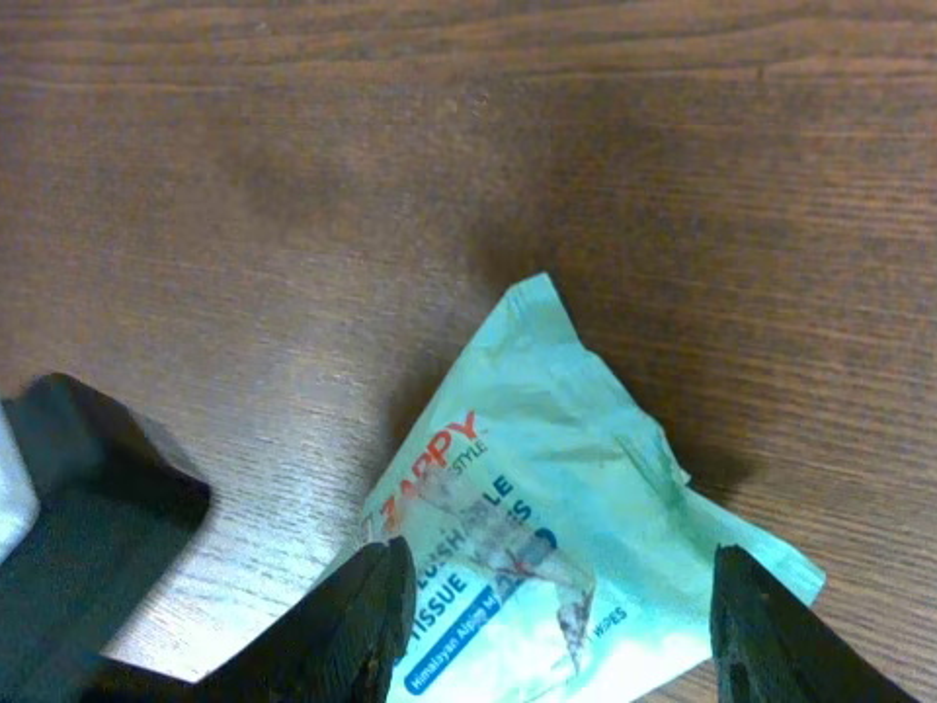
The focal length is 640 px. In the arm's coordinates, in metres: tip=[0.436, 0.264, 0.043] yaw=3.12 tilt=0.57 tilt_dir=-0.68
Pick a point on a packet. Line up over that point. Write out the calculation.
Packet: pixel (539, 504)
Spot straight below the gripper: (610, 523)
Offset right in the picture ~ -0.013 m
Offset up in the picture ~ 0.003 m
Picture right, in the arm's axes = (cos(yaw), sin(yaw)) = (cos(3.12), sin(3.12)) = (-1.000, 0.022)
Picture up, in the arm's axes = (-sin(yaw), cos(yaw)) = (-0.022, -1.000)
Move = offset right * picture right + offset up * picture up = -0.013 * (-1.000, 0.022) + 0.003 * (-0.022, -1.000) = (0.013, -0.003) m
Target = tip + move = (0.436, 0.264) + (0.013, -0.003) = (0.449, 0.261) m
Length of the move = sqrt(0.013**2 + (-0.003)**2) = 0.013 m
Lined up already (within 0.02 m)? 0.013 < 0.02, so yes
